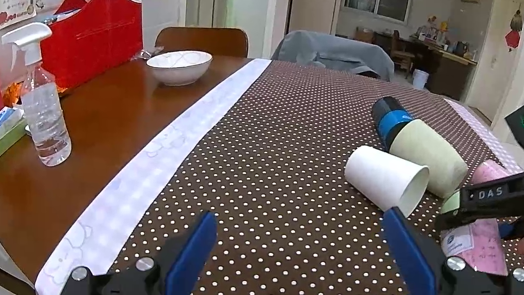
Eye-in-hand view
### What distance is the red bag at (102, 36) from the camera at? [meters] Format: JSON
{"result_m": 0.534}

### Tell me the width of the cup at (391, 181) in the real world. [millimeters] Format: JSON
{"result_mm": 59}

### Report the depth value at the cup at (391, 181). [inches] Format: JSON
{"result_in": 10.0}

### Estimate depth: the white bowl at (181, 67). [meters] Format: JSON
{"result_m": 0.496}

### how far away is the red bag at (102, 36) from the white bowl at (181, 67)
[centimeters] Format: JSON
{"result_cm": 37.0}

